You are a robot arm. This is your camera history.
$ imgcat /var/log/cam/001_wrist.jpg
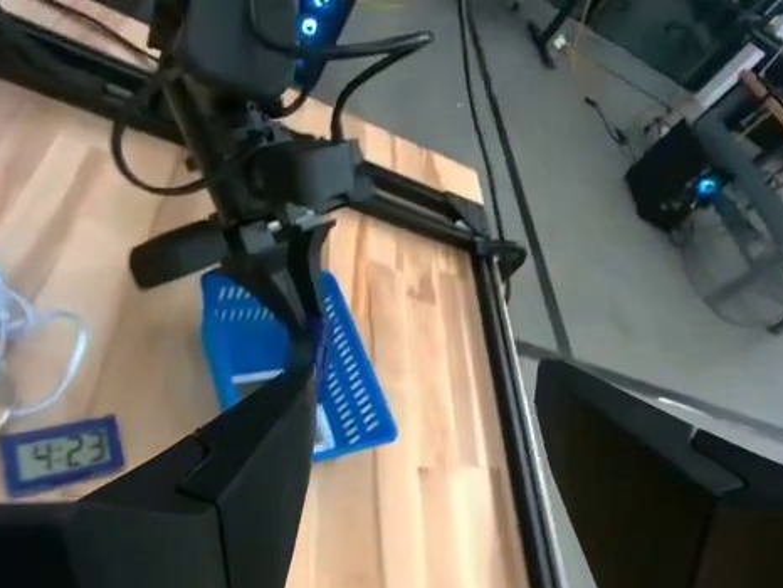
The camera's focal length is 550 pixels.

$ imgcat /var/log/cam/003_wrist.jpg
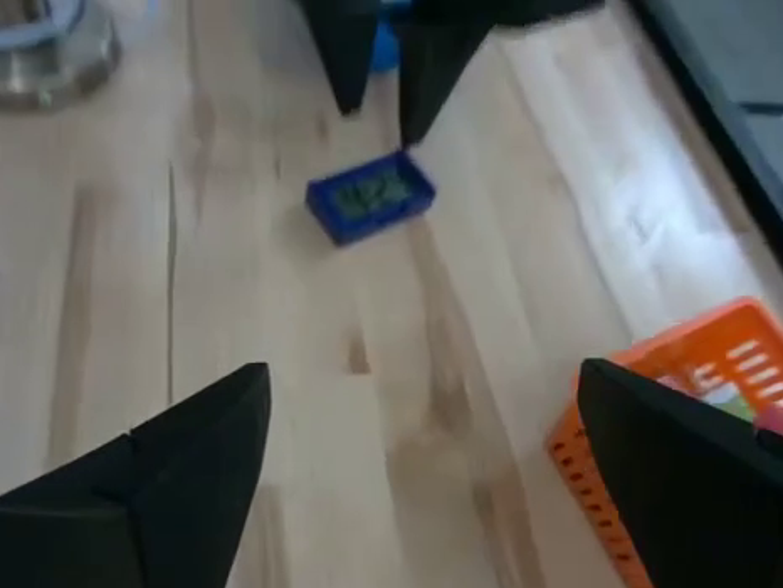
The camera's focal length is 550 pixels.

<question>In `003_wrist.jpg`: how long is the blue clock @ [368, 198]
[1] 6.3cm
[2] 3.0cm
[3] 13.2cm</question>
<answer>[1]</answer>
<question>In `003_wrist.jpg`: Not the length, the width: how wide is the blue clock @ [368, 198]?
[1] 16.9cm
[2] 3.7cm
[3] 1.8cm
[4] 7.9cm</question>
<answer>[2]</answer>
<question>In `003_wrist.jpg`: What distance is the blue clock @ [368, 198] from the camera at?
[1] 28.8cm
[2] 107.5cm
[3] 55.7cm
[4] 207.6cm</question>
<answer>[1]</answer>
